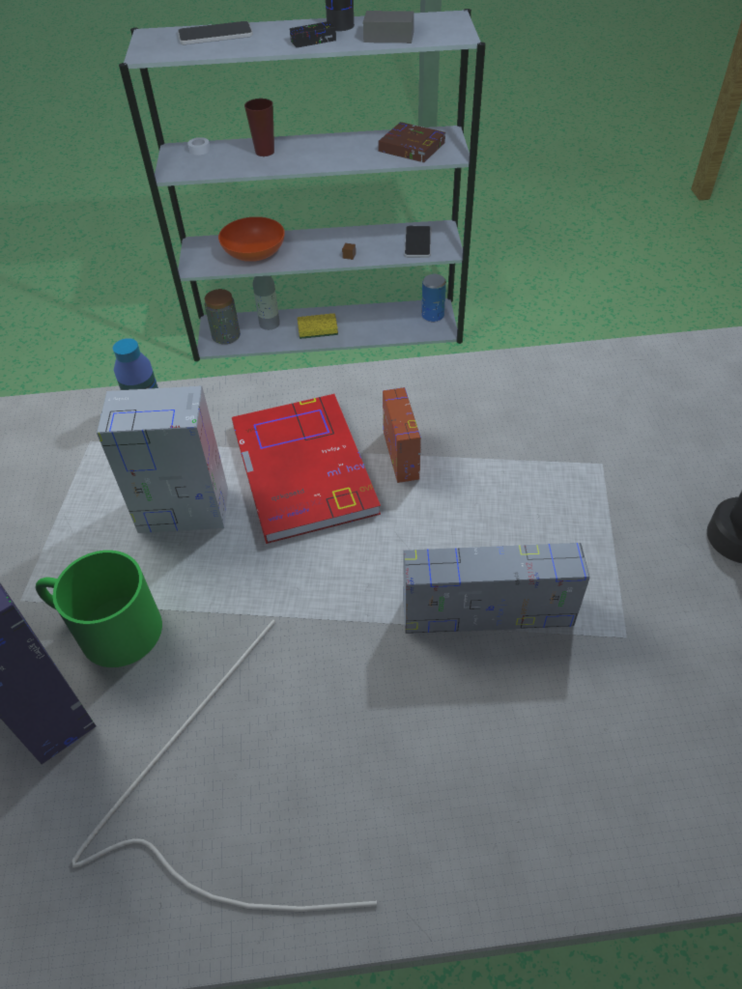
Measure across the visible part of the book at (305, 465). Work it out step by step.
Real span ~ 13.4 cm
Opposite edges: (248, 481), (357, 451)
Apparent span = sqrt((357 - 248)**2 + (481 - 451)**2) = 113 px
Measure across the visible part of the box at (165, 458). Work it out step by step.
Real span ~ 11.7 cm
Opposite edges: (109, 462), (219, 456)
Apparent span = sqrt((219 - 109)**2 + (462 - 456)**2) = 110 px
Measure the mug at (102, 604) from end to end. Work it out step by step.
Real span ~ 11.7 cm
Opposite edges: (77, 558), (133, 662)
Apparent span = sqrt((133 - 77)**2 + (662 - 558)**2) = 118 px
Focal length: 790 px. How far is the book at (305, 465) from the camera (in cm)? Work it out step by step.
Depth = focal length * real span / apparent span = 790 * 13.4 / 113 = 93.7 cm
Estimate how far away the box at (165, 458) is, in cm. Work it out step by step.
Depth = focal length * real span / apparent span = 790 * 11.7 / 110 = 84.0 cm
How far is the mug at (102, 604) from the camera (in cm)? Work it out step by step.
Depth = focal length * real span / apparent span = 790 * 11.7 / 118 = 78.3 cm
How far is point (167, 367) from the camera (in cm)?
219.1
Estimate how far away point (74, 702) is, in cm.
70.5
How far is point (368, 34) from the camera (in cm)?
164.3
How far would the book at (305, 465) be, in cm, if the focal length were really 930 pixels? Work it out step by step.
Depth = focal length * real span / apparent span = 930 * 13.4 / 113 = 110.3 cm
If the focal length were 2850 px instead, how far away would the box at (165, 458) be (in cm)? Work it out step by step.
Depth = focal length * real span / apparent span = 2850 * 11.7 / 110 = 303.1 cm
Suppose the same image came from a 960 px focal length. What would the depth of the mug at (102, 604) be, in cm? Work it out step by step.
Depth = focal length * real span / apparent span = 960 * 11.7 / 118 = 95.2 cm
